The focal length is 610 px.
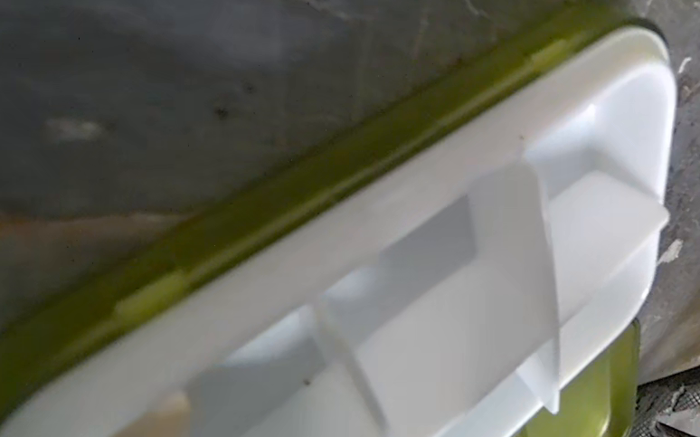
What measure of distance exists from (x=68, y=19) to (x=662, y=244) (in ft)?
0.448

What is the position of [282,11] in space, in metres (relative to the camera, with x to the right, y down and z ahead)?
(-0.006, -0.020, 0.065)

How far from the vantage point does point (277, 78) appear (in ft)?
0.226

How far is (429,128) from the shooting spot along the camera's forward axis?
0.248ft

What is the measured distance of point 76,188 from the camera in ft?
0.216

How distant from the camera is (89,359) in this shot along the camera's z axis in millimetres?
69

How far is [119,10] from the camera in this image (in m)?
0.059

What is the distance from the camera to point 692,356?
209 millimetres

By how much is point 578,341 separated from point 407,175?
49mm

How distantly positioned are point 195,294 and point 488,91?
0.132 ft

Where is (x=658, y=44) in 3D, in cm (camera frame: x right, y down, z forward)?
(4.3, -2.3, 7.7)

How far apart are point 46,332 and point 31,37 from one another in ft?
0.091

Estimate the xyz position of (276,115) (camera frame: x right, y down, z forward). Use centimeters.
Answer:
(-0.7, -1.1, 7.1)

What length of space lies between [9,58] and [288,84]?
23 mm

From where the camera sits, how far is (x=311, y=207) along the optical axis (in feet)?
0.240

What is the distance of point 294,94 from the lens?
71 mm

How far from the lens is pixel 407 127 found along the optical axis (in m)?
0.077
